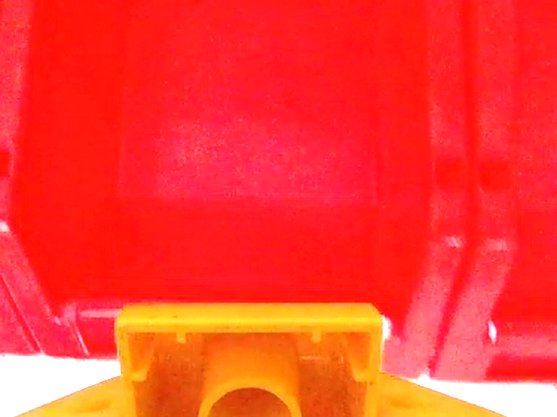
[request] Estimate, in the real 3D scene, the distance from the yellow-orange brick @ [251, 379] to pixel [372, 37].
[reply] 0.175 metres.
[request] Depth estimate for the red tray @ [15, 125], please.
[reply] 0.143 metres.
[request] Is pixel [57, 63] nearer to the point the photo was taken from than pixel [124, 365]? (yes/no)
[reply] No.
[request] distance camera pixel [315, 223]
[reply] 0.214 metres.
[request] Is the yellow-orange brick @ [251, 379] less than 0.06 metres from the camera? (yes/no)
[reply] No.
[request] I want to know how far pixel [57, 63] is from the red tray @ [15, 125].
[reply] 0.027 metres.
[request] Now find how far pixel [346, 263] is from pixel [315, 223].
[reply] 0.018 metres.
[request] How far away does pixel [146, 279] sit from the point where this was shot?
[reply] 0.210 metres.
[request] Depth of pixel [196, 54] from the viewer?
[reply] 0.221 metres.
